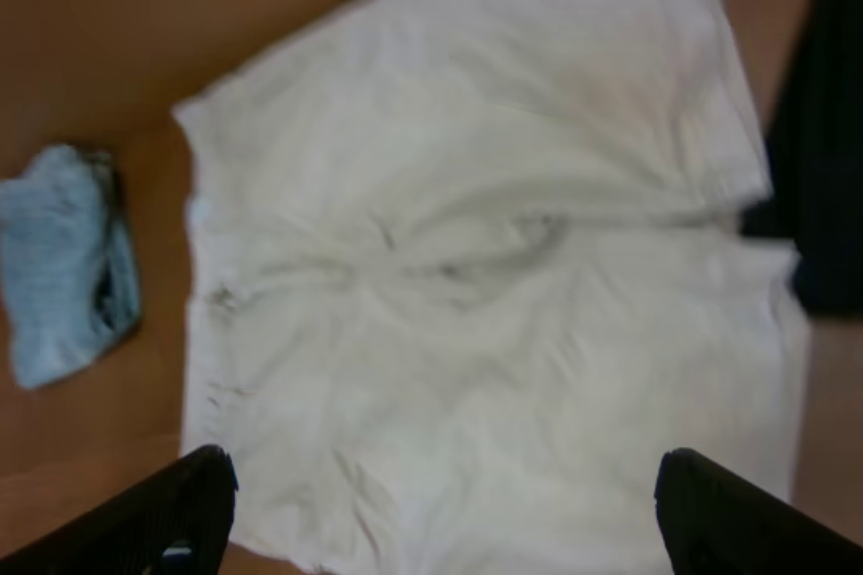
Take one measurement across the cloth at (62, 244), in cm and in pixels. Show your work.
True size ≈ 26.7 cm
Edges: (47, 148), (82, 367)
Size in pixels = √((82 - 47)² + (367 - 148)²) = 222 px
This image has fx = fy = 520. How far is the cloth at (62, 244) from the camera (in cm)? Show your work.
Depth = focal length × true size / size in pixels = 520 × 26.7 / 222 = 62.5 cm
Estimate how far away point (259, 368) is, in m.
0.505
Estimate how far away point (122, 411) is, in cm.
59.6
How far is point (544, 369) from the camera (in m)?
0.377
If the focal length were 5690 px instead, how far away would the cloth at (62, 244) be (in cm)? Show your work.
Depth = focal length × true size / size in pixels = 5690 × 26.7 / 222 = 684.3 cm
